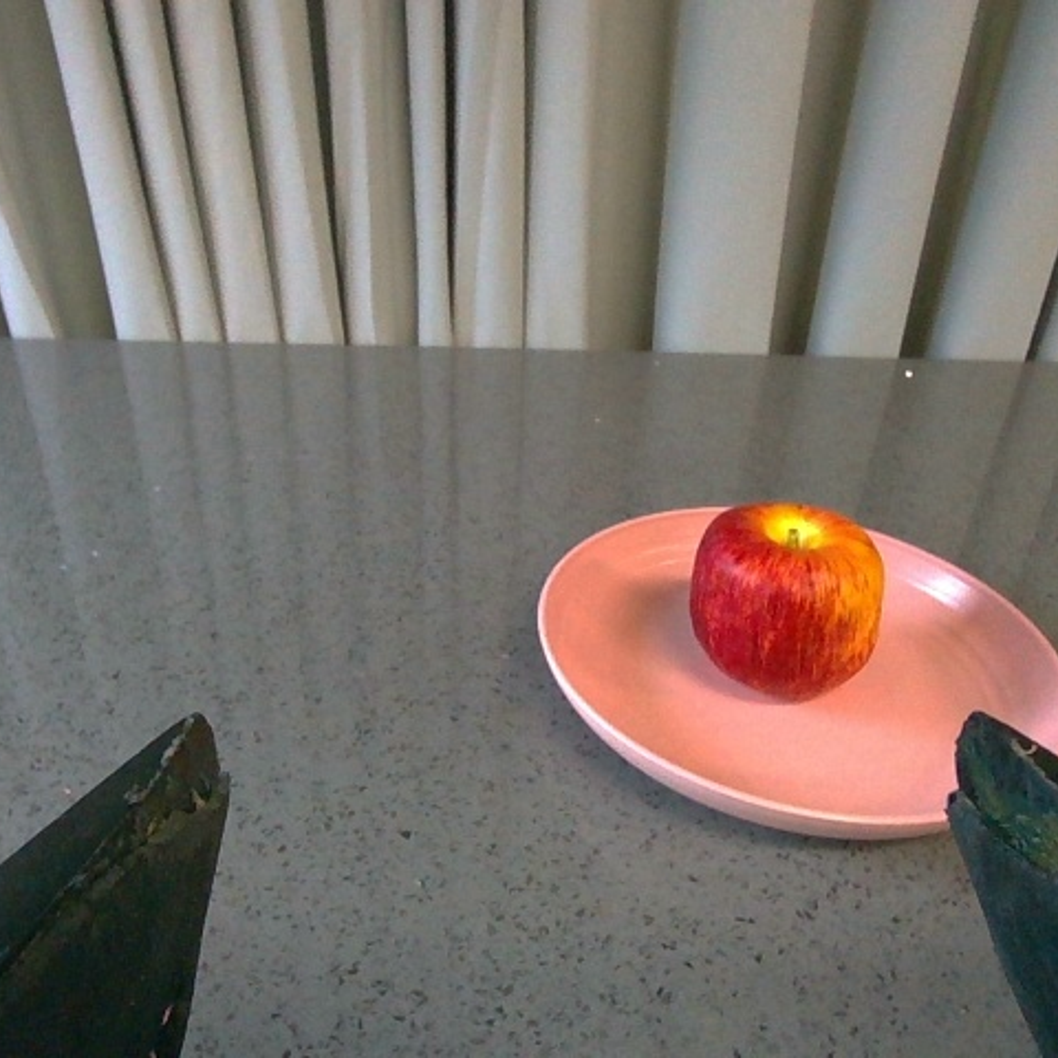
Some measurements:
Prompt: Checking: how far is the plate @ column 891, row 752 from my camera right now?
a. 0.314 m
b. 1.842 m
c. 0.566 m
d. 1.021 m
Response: a.

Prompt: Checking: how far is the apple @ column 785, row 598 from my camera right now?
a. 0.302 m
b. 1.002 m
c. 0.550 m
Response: a.

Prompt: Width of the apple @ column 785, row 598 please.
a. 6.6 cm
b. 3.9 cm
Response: a.

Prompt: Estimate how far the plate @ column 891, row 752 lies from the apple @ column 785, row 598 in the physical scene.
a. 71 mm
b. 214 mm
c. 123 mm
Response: a.

